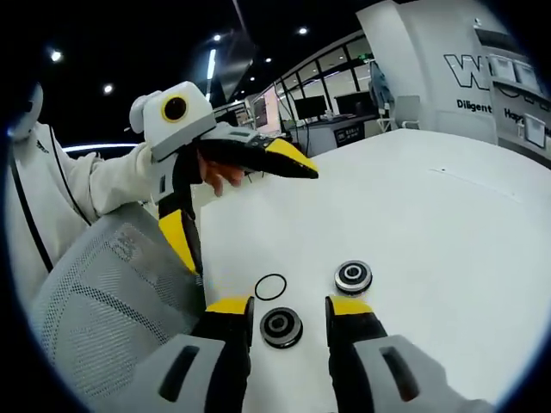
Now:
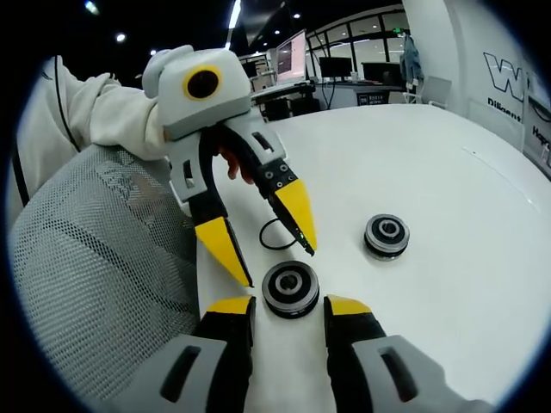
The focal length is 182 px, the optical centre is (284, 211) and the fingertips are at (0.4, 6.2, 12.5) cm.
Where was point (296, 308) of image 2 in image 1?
[285, 340]
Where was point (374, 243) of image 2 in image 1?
[343, 287]
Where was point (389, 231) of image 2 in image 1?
[353, 274]
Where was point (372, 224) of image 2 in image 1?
[339, 272]
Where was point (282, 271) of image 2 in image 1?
[273, 315]
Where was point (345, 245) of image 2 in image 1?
[321, 289]
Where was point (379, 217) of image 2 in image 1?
[344, 264]
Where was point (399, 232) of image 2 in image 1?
[361, 273]
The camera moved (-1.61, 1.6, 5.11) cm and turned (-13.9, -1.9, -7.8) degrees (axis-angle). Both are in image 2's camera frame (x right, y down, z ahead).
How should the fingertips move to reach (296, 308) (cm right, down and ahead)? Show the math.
In image 1: (285, 340)
Lens distortion: too large to triangulate
Estimated depth ~ 10.9 cm
Right of the camera ~ 0.8 cm
Down from the camera ~ 6.5 cm
Offset = (right, down, depth) - fingertips = (0.8, 6.5, 10.9) - (0.4, 6.2, 12.5) = (0.4, 0.3, -1.6) cm
If I closed now, would that point be between the fingertips? yes
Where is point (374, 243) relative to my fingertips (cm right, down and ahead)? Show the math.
In image 1: (343, 287)
Lens distortion: too large to triangulate
Estimated depth ~ 13.4 cm
Right of the camera ~ 7.3 cm
Down from the camera ~ 2.7 cm
Offset = (right, down, depth) - fingertips = (7.3, 2.7, 13.4) - (0.4, 6.2, 12.5) = (6.9, -3.5, 0.9) cm
If I closed now, would that point be between the fingertips? no
